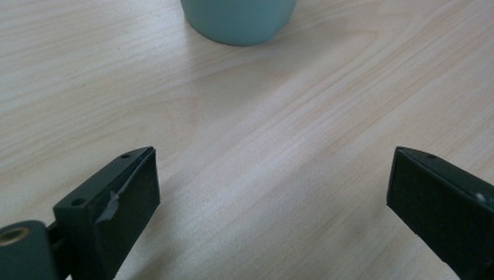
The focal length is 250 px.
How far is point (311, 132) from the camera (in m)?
0.131
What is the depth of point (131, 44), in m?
0.147
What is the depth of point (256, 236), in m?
0.105
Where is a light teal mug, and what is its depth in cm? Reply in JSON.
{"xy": [239, 22], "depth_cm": 13.9}
